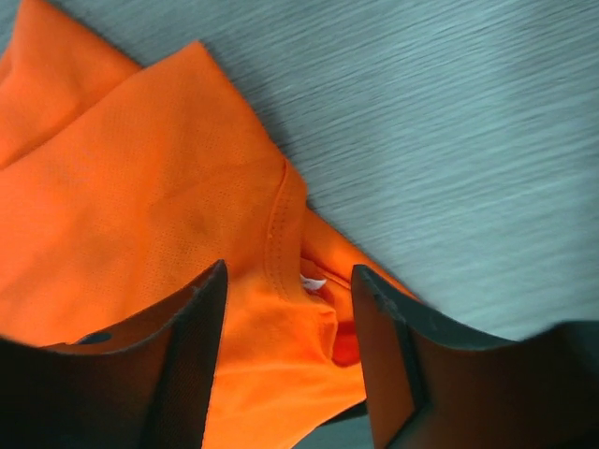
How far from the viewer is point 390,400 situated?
0.307 ft

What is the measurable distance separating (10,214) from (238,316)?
11.5cm

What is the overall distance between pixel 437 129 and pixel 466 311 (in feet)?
0.361

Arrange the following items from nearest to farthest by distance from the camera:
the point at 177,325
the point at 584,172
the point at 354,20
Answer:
the point at 177,325
the point at 354,20
the point at 584,172

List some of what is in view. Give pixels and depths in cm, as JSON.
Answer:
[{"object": "orange collar", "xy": [281, 233], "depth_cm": 16.1}]

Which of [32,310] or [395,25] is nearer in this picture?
[395,25]

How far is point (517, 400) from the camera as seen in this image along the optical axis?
47mm

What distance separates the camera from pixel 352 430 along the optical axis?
10.11 inches

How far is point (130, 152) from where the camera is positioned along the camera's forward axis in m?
0.152

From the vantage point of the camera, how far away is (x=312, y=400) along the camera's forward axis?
8.52 inches

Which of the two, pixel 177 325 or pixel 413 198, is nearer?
pixel 177 325

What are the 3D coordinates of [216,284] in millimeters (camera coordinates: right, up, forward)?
(-29, -20, 128)

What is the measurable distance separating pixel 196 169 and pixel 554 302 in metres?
0.208

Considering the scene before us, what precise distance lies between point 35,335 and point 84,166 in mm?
103

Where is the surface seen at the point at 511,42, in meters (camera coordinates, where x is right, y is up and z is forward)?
(0.085, 0.074, 0.146)

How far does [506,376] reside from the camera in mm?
48

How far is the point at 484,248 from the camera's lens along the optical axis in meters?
0.191

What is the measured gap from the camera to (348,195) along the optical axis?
0.576ft
